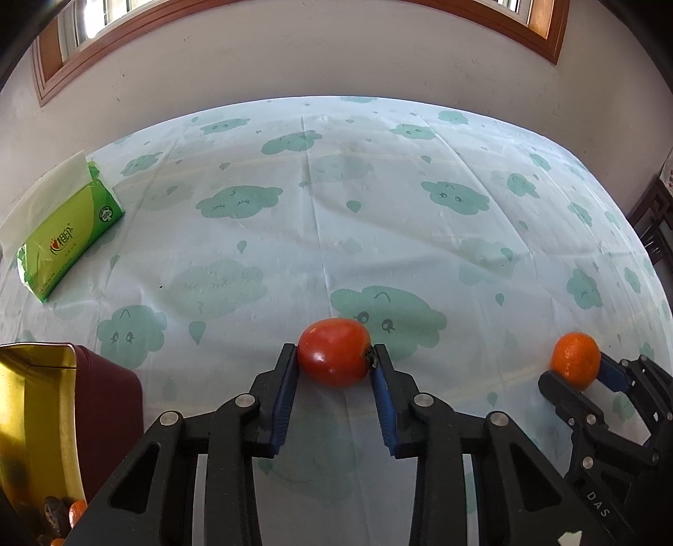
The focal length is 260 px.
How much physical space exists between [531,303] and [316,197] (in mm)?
181

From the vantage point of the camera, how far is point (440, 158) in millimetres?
238

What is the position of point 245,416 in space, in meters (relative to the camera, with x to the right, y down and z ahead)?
(-0.027, 0.040, 0.068)

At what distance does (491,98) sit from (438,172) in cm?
58.5

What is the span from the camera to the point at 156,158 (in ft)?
0.780

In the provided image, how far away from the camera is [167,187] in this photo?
20.3 centimetres

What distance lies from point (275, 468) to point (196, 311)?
0.320 feet

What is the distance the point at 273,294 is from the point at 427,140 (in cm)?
25.7

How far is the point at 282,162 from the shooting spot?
0.217 metres

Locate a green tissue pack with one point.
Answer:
(63,235)

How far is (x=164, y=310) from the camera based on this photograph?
5.39 inches

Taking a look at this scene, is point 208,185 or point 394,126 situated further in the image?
point 394,126

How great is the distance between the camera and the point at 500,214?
196 mm

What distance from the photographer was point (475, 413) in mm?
112

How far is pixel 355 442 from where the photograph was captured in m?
0.106

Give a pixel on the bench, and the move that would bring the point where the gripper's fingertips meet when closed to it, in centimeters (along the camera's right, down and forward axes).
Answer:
[379, 202], offset (3.5, -9.9, 6.1)

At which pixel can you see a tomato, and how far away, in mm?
(335, 352), 102 mm

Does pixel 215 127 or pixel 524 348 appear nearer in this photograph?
pixel 524 348

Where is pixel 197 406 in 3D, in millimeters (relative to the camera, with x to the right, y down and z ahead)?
(-71, 63, 110)

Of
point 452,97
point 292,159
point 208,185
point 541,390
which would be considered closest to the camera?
point 541,390
